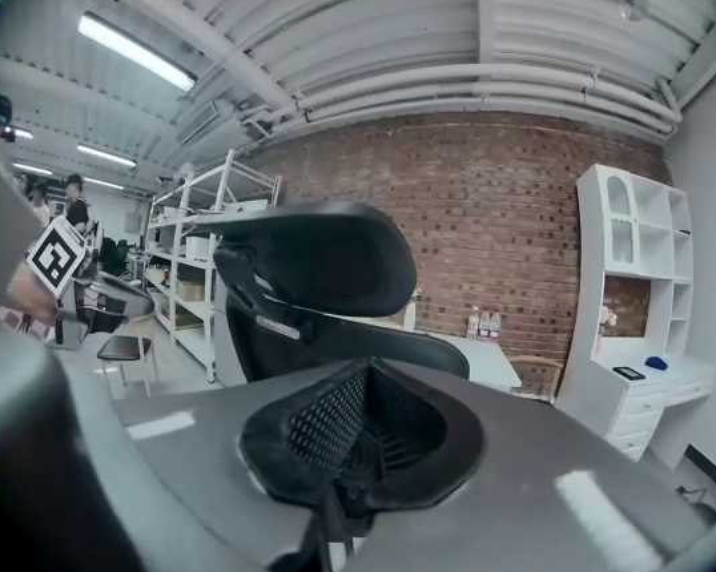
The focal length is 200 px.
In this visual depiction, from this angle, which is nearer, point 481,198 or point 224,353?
point 481,198

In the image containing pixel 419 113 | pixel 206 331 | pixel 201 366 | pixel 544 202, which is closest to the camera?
pixel 544 202

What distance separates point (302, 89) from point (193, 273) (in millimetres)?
2463

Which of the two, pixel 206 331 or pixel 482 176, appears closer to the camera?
pixel 482 176

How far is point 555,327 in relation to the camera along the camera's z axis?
1019 millimetres

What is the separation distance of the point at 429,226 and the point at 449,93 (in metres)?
1.13

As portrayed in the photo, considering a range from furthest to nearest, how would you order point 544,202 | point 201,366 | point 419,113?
1. point 201,366
2. point 419,113
3. point 544,202

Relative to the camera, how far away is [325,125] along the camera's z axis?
5.515 ft

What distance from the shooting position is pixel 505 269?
116.0 centimetres

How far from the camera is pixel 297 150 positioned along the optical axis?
187.4cm

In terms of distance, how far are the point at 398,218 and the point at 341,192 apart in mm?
593

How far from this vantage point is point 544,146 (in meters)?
0.93

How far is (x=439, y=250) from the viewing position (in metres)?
1.34

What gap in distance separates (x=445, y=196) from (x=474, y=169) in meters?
0.31

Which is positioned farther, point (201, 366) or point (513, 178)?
point (201, 366)

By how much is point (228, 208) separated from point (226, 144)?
64.13 inches

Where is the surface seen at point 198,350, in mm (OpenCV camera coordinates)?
(-1587, 671, 1725)

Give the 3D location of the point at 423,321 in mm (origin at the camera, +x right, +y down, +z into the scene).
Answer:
(476, 263, 1415)

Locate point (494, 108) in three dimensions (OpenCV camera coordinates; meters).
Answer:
(1.079, -1.407, 1.031)

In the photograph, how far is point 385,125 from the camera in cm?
145.7

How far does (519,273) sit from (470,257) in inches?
14.31

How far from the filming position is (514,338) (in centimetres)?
115.0

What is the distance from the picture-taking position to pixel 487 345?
112.6 cm
